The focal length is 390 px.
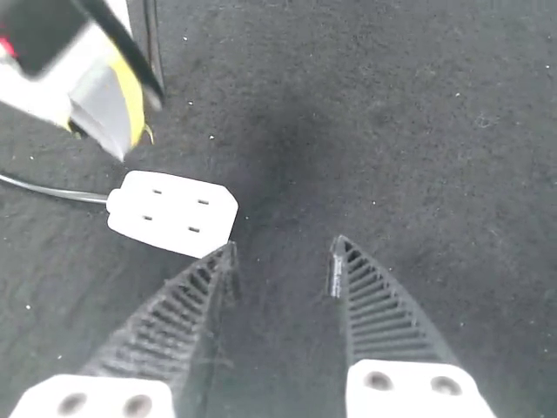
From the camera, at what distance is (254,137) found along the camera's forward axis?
0.193 m

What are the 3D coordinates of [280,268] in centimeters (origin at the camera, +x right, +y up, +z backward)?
(0.3, -2.8, -17.2)

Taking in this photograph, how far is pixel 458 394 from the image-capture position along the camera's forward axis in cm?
7.3

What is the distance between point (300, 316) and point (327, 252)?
0.097 feet

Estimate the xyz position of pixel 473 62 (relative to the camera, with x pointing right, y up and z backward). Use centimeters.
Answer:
(9.8, 7.0, -19.6)

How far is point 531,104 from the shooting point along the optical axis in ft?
0.612

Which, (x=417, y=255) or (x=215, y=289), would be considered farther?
(x=417, y=255)

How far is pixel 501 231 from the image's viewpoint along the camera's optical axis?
0.169 metres

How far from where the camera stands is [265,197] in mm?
183

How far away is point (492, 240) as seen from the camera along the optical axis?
0.552ft

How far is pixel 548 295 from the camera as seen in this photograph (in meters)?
0.160

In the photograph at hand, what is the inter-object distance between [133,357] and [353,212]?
0.385 feet

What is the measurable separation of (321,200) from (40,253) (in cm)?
13.2

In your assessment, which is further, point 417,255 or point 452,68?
point 452,68

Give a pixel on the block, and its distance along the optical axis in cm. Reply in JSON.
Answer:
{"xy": [173, 213], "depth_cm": 16.7}

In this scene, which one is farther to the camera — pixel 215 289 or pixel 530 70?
pixel 530 70

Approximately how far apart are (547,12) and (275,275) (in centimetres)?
19.4

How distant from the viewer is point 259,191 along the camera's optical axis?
184mm
